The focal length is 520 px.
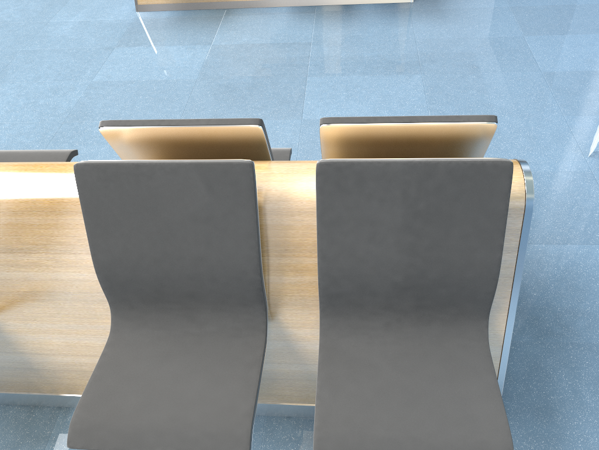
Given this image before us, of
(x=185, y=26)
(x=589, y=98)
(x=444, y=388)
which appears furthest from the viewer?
(x=185, y=26)

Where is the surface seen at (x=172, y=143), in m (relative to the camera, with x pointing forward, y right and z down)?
(1.58, -0.39, -0.25)

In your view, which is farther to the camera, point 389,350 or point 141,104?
point 141,104

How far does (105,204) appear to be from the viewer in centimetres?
142

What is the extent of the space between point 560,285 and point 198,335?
1461 millimetres

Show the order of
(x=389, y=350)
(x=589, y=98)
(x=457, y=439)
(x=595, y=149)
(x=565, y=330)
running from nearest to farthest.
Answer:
(x=457, y=439), (x=389, y=350), (x=565, y=330), (x=595, y=149), (x=589, y=98)

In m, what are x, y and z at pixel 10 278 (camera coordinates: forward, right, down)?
(1.64, -0.92, 0.17)

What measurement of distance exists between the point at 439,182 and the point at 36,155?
1785 mm

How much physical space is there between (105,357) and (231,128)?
2.55 ft

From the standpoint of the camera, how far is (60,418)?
183cm

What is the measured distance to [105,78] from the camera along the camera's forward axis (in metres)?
3.56

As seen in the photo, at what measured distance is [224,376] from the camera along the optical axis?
4.82 feet

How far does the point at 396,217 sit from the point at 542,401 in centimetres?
93

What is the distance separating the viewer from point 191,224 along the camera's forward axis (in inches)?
56.0

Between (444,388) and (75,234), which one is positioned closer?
(444,388)

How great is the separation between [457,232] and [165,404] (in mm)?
906

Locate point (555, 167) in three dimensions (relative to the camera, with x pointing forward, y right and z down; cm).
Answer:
(261, 129, -29)

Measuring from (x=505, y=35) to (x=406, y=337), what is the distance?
290 cm

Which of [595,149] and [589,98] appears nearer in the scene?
[595,149]

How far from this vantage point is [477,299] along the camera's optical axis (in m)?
1.46

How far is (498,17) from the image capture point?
12.6 feet

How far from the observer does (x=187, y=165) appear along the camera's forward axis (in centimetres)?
136

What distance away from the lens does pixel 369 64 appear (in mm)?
3459
